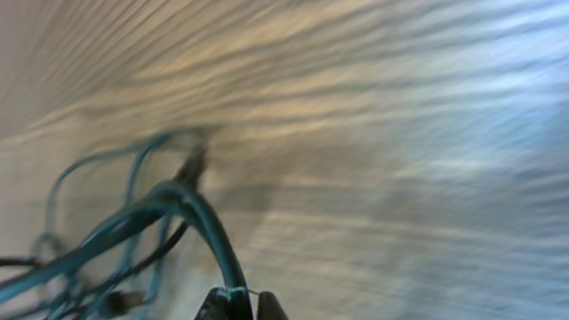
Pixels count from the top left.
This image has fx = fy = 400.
Query: What's the camera's distance to point (244, 130)?
Result: ~0.183 metres
Query: What's the camera's distance to point (281, 139)?
Result: ~0.171 metres
Query: What's the camera's distance to point (212, 142)?
Result: ~0.199 metres
Query: What's the camera's distance to point (223, 55)?
Result: ~0.184 metres
Query: What's the camera's distance to point (551, 296)?
Result: ~0.119 metres
Query: What's the camera's distance to point (208, 73)?
Result: ~0.192 metres
Query: What's the distance to point (21, 237) from the camera position?
Result: ~0.434 metres
Query: Tell me the distance between point (212, 142) and point (208, 73).
Result: ~0.034 metres
